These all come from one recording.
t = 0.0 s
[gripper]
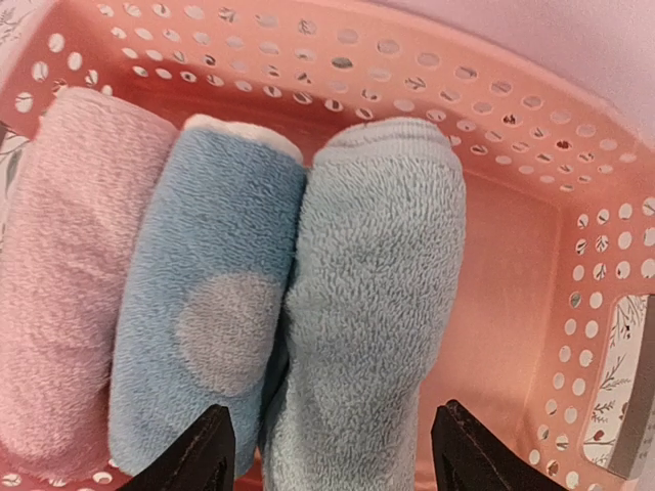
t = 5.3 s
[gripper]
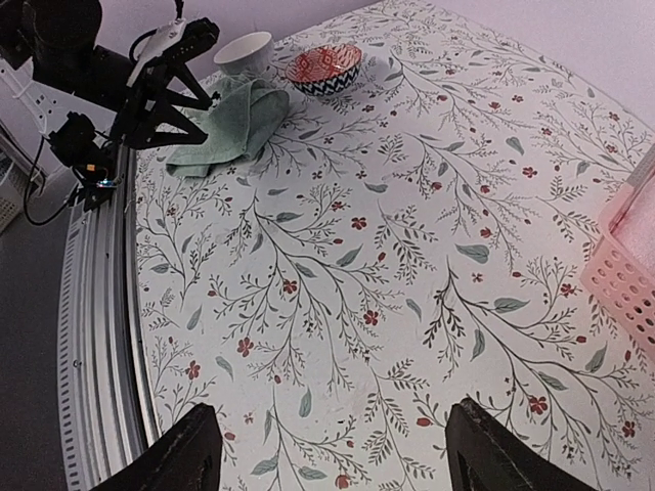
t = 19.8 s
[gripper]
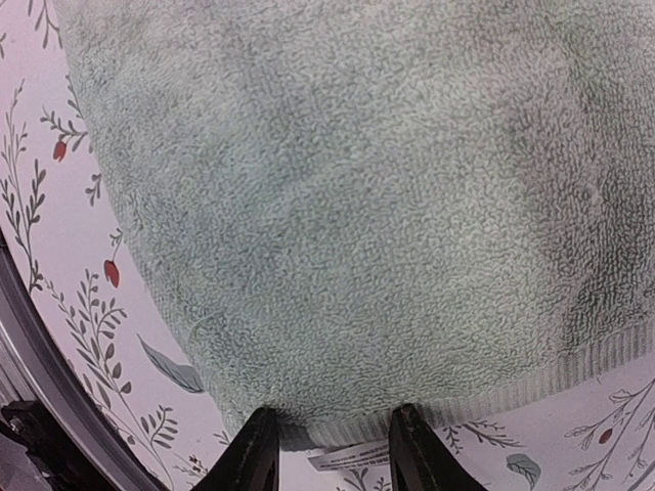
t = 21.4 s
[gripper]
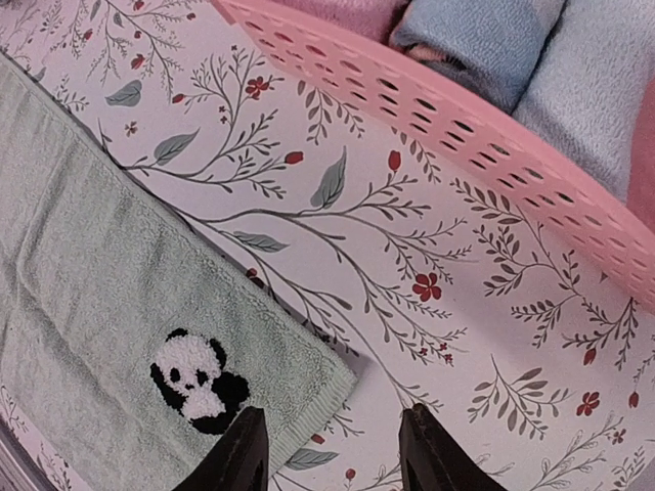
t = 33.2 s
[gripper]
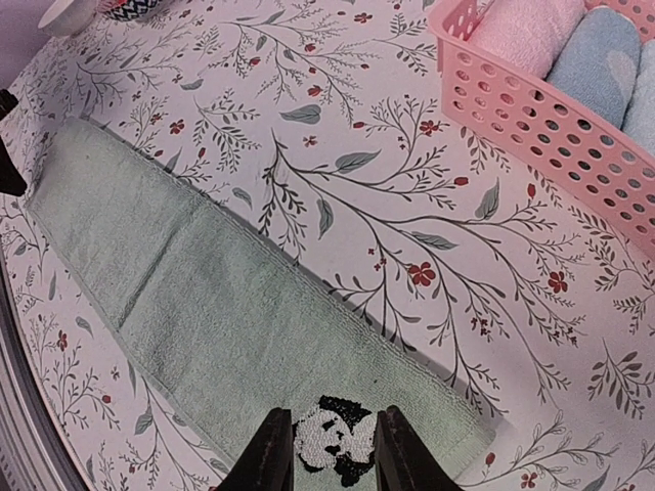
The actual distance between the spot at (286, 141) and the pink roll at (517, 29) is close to 7.2 inches.
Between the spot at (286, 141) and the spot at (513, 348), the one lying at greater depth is the spot at (286, 141).
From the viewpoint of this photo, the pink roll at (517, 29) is 6.8 inches away.
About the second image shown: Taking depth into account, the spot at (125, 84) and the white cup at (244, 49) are 15.2 inches apart.
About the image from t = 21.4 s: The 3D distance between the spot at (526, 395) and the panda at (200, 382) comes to 7.2 inches.
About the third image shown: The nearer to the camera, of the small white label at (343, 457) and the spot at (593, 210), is the spot at (593, 210).
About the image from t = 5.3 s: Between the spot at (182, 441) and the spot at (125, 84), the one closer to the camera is the spot at (182, 441).
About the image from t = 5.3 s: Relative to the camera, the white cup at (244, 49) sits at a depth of 23.2 inches.
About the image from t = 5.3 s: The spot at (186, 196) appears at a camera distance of 18.3 inches.
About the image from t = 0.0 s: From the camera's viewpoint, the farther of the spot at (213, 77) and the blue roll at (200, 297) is the spot at (213, 77).
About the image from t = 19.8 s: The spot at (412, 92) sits 2.7 inches from the camera.
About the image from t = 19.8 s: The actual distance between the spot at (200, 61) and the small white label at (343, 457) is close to 4.9 inches.
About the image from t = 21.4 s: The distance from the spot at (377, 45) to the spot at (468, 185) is 3.9 inches.
